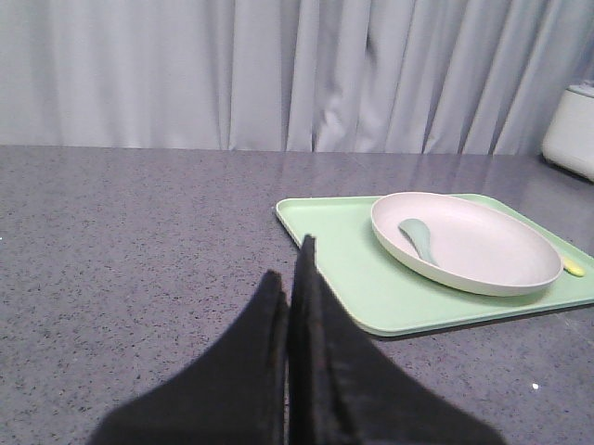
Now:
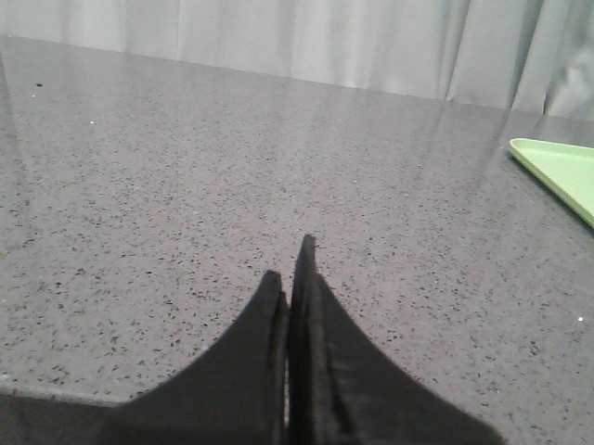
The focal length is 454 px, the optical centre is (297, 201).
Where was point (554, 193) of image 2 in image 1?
hidden
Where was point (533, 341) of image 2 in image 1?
out of view
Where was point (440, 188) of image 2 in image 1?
[212, 281]
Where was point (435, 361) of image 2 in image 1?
out of view
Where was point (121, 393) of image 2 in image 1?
out of view
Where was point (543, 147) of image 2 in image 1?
[305, 202]
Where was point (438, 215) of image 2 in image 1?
[207, 320]
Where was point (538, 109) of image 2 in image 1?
[308, 148]
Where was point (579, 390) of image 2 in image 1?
out of view
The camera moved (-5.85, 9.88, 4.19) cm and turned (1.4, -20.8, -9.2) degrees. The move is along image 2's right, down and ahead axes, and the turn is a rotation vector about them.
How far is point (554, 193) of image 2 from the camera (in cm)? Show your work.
Match in image 1: hidden, so can't triangulate
Depth by eye ≈ 42.0 cm
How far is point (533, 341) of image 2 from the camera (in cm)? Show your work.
Match in image 1: out of view, so can't triangulate
Depth by eye ≈ 23.5 cm
